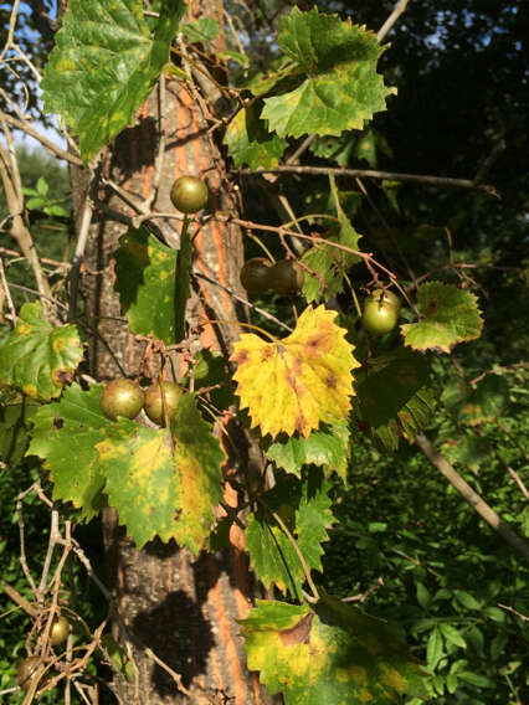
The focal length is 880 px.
depth reading for the green leaf seen at x=164, y=477:
39.3 cm.
which farther point x=309, y=109 or the thin twig seen at x=373, y=175:
The thin twig seen at x=373, y=175.
camera range to the yellow leaf seen at x=296, y=375:
39.6 cm.
camera range to the round green fruit seen at x=380, y=312:
46.6 cm.
the grape leaf seen at x=328, y=654 depth estimate:
40.8 cm.
